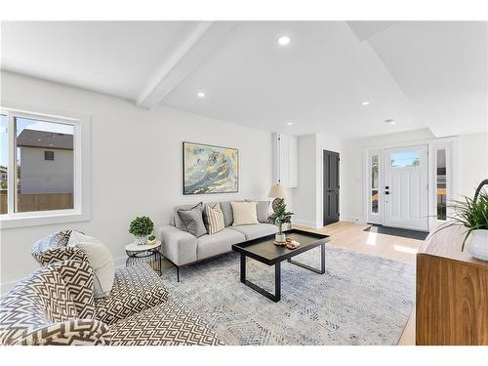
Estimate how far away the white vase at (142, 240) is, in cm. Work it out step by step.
Endpoints: (134, 240), (148, 240)
True size ≈ 17.2 cm
Size in the image = 148 - 134 = 14 px
Focal length ≈ 210 px
Depth = focal length * true size / size in the image = 210 * 17.2 / 14 = 258.0 cm
